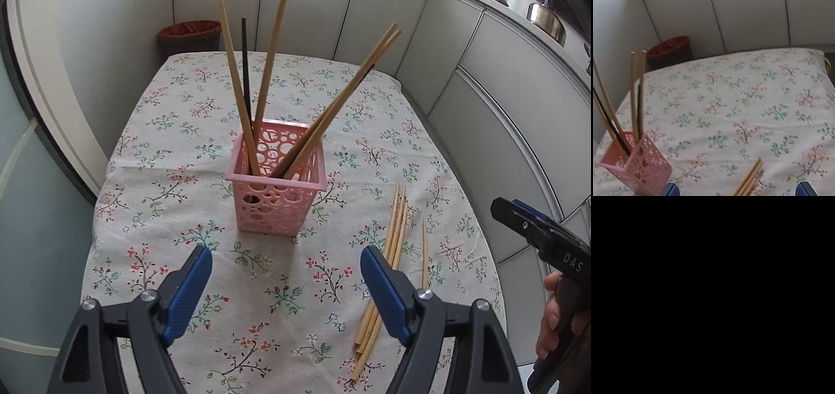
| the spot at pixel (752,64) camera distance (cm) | 50.9 |
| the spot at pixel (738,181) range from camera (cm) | 26.1 |
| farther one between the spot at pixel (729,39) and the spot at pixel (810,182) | spot at pixel (729,39) |
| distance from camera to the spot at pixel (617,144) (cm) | 28.0 |
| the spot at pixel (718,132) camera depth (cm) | 35.4 |
